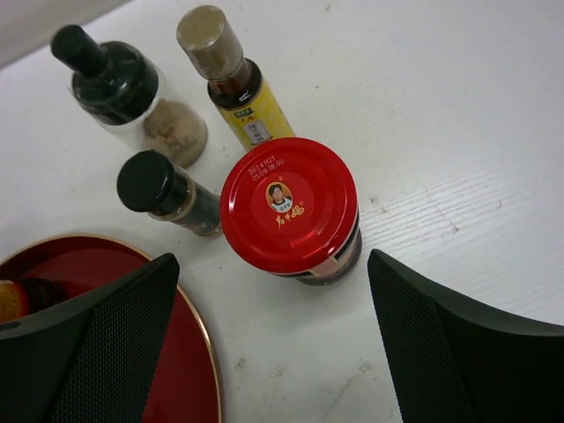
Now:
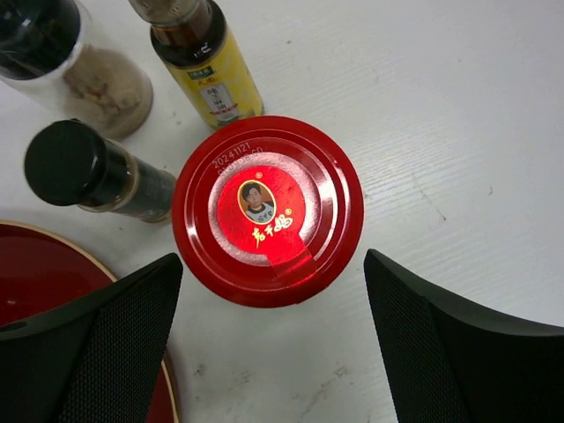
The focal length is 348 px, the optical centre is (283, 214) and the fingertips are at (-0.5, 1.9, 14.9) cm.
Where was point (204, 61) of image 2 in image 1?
[245, 103]
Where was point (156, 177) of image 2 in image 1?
[208, 197]
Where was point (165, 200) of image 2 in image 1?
[215, 215]
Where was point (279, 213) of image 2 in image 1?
[294, 204]
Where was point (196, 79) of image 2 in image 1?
[240, 118]
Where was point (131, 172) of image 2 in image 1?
[190, 190]
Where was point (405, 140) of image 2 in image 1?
[419, 162]
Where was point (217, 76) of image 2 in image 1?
[255, 114]
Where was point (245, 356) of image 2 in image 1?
[279, 352]
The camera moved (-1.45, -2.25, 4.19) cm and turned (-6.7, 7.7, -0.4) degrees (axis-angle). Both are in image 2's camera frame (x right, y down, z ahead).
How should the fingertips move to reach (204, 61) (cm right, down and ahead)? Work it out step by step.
In image 1: (245, 103)
Lens distortion: small
Without the rotation = (245, 103) rotated by (6.7, -7.7, 0.4) degrees = (195, 52)
Parallax in x = 195 - 204 = -9 px, too small to triangulate
Estimated depth ≈ 16.2 cm
Right of the camera = (x - centre x) · depth / focal length = (204 - 283) · 16.2 / 348 = -3.7 cm
Down from the camera = (y - centre y) · depth / focal length = (61 - 214) · 16.2 / 348 = -7.1 cm
From the fingertips = (right, down, depth) - fingertips = (-3.7, -7.1, 16.2) - (-0.5, 1.9, 14.9) = (-3.2, -9.0, 1.3) cm
Between the fingers? no
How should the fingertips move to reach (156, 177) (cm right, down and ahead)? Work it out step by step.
In image 1: (208, 197)
Lens distortion: small
Without the rotation = (208, 197) rotated by (6.7, -7.7, 0.4) degrees = (156, 153)
Parallax in y = 153 - 177 = -24 px
Pixels from centre = 153 - 214 = -61 px
Depth = (focal length · move down - pixels from centre · move ahead) / parallax = (348 · (-2.25) - (-61) · 4.19) / (-24) = (-783 - (-255.59)) / (-24) = -527.41 / (-24) = 22.0 cm
Right of the camera = (x - centre x) · depth / focal length = (156 - 283) · 22.0 / 348 = -8.0 cm
Down from the camera = (y - centre y) · depth / focal length = (177 - 214) · 22.0 / 348 = -2.3 cm
From the fingertips = (right, down, depth) - fingertips = (-8.0, -2.3, 22.0) - (-0.5, 1.9, 14.9) = (-7.5, -4.2, 7.1) cm
Between the fingers? no
